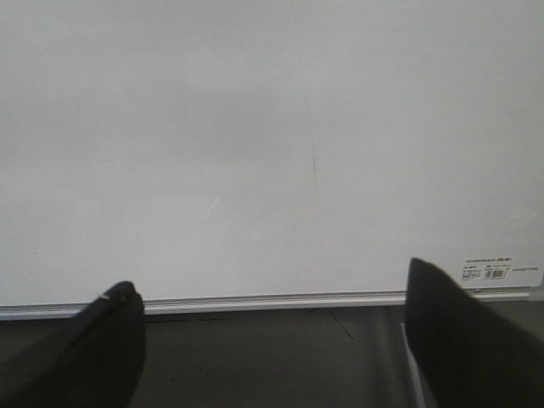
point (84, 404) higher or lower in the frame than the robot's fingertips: Lower.
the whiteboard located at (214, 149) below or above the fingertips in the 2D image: Above.
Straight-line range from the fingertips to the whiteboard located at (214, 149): 251 mm.
